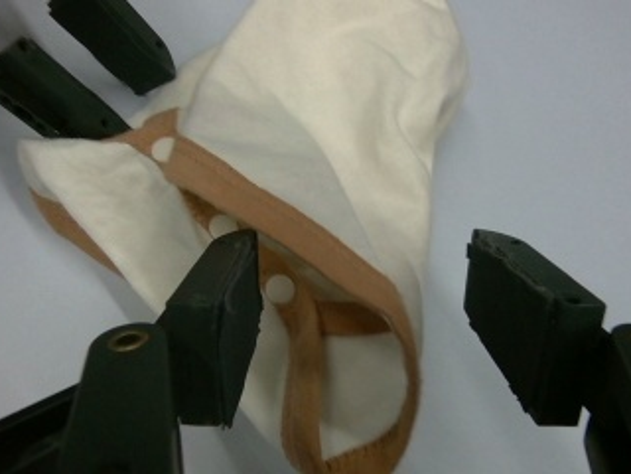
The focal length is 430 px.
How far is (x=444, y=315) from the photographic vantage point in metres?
0.156

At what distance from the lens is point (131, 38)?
14.7 cm

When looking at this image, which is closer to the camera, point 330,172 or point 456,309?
point 330,172

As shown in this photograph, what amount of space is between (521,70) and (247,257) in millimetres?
216

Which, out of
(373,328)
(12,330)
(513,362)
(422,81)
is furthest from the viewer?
(422,81)

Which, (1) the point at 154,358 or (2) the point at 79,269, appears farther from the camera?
(2) the point at 79,269

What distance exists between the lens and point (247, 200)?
9.5 centimetres

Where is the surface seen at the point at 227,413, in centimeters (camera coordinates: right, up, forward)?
(-1.4, -2.8, 6.9)

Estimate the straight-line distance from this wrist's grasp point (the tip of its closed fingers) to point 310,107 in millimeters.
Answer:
46

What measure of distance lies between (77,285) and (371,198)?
0.308 feet

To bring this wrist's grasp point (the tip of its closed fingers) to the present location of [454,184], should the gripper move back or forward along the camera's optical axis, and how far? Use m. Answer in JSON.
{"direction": "forward", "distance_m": 0.072}

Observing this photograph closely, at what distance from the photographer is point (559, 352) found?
0.070 m

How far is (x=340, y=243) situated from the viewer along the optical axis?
0.094 m

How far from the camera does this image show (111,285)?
0.135 metres

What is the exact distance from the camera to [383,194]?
0.360ft

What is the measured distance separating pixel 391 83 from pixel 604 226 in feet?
0.439

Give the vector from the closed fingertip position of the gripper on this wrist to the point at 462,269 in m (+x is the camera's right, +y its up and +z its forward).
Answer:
(0.046, -0.004, 0.055)

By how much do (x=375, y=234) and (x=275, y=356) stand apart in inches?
1.50

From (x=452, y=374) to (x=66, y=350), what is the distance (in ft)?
0.403

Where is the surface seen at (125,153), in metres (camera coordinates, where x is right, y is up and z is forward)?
(-0.047, 0.021, 0.107)

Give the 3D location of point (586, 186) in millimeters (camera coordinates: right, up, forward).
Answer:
(132, 25, 204)

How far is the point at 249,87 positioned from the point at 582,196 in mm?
171

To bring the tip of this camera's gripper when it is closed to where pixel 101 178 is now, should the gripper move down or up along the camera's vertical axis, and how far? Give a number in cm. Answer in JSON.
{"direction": "up", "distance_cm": 2.3}

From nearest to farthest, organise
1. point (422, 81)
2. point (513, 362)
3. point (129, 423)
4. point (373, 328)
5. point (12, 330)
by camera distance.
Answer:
point (129, 423) → point (513, 362) → point (373, 328) → point (12, 330) → point (422, 81)

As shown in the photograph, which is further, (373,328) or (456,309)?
(456,309)

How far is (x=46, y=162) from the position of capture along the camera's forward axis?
0.102m

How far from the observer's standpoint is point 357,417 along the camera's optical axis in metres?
0.099
